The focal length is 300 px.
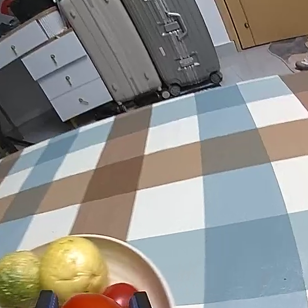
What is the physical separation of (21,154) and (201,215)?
0.41 m

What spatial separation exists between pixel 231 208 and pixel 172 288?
8.1cm

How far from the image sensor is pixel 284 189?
0.23m

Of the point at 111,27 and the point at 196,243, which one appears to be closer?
the point at 196,243

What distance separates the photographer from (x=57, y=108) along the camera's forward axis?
1.82m

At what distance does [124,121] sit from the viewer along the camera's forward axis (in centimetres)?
45.9

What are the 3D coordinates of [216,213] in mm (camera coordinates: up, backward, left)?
(-45, -234, -50)

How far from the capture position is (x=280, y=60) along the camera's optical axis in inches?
70.80

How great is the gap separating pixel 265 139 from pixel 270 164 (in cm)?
4.2

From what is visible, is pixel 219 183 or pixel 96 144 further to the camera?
pixel 96 144

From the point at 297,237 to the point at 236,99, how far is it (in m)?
0.24

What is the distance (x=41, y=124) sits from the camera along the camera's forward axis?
2300mm

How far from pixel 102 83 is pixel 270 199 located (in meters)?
1.64

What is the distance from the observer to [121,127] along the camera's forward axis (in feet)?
1.45

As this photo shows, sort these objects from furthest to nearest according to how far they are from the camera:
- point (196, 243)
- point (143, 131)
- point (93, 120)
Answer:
point (93, 120) > point (143, 131) > point (196, 243)

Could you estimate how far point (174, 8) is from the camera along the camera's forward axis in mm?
1514

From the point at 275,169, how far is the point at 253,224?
0.220ft

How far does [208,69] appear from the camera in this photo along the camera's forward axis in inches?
66.85

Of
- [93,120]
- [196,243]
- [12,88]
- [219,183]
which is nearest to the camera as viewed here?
[196,243]

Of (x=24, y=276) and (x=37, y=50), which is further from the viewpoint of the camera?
(x=37, y=50)

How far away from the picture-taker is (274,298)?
6.16 inches

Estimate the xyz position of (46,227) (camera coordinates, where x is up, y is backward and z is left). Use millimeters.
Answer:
(-77, -300, 115)

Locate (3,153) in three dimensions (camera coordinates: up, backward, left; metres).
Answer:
(0.041, -2.150, 1.155)
